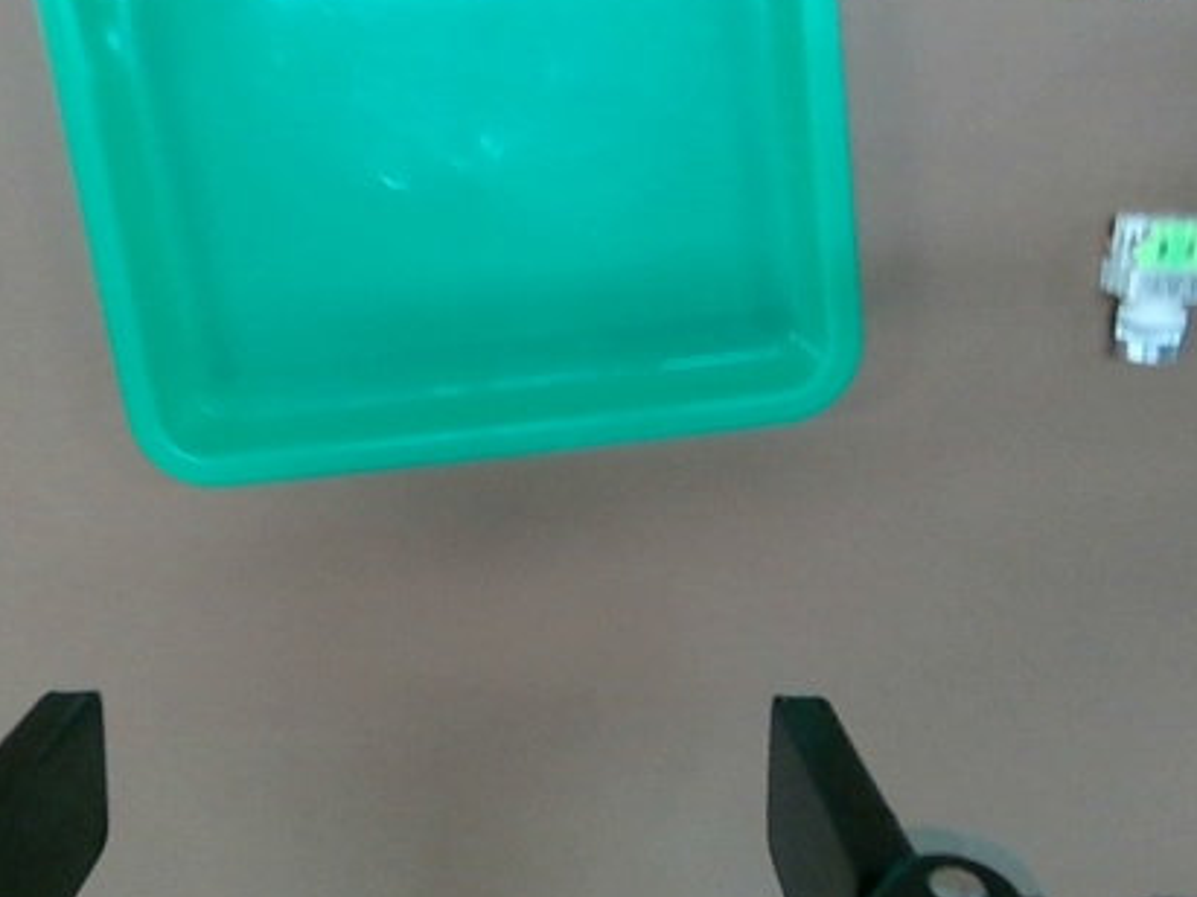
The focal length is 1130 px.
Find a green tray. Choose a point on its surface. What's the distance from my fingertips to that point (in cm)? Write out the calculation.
Where the fingertips would meet: at (442, 722), depth ≈ 16.4 cm
Green tray: at (447, 141), depth ≈ 50.8 cm
Ahead = object depth − fingertip depth = 50.8 − 16.4 = 34.4 cm
Right of the fingertips ≈ -1.9 cm
Down from the fingertips ≈ -13.1 cm
Total distance = √(ahead² + right² + down²) = √(34.4² + (-1.9)² + (-13.1)²) = 36.9 cm
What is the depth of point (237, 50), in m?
0.50
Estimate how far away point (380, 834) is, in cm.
59.1
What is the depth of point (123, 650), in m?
0.57
